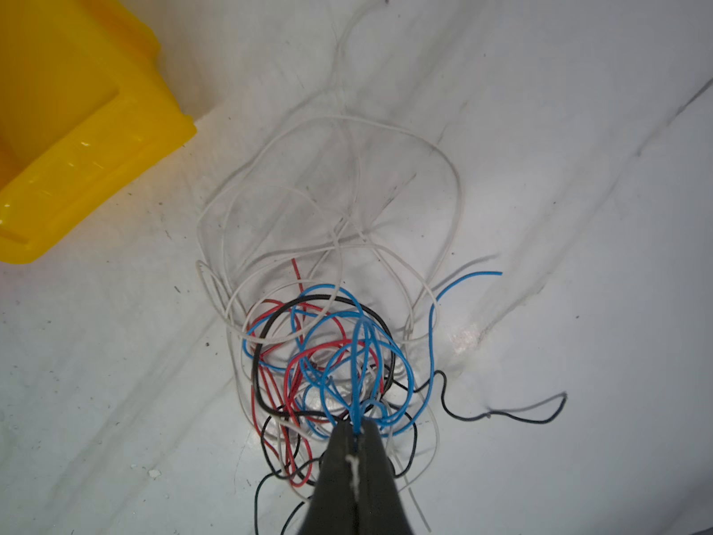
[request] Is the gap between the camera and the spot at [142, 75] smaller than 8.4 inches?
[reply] Yes.
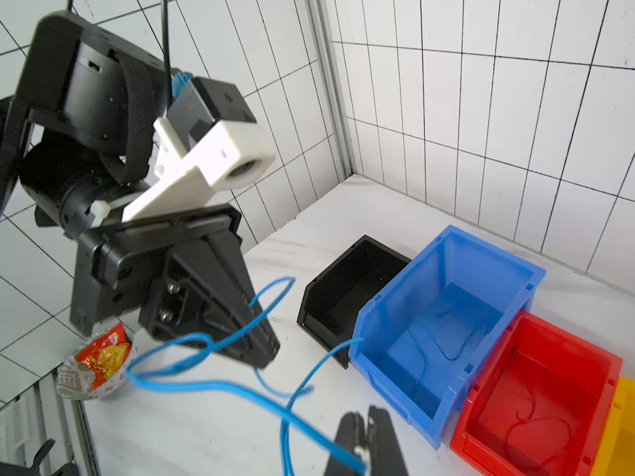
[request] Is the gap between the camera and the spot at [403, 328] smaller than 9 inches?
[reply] No.
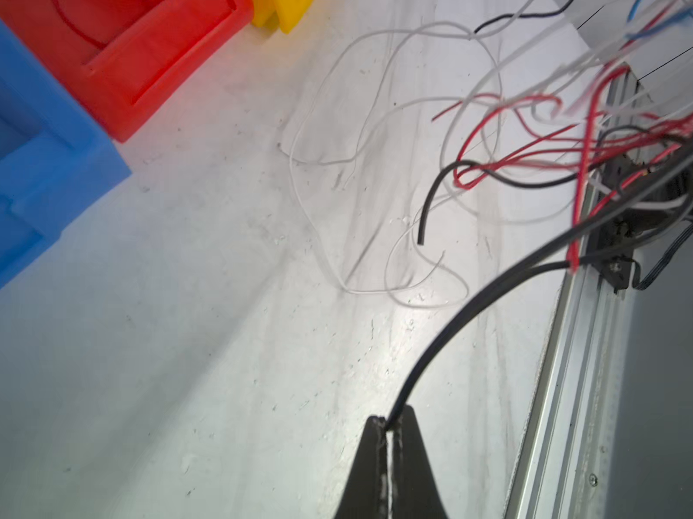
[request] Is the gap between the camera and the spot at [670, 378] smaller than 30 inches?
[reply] Yes.
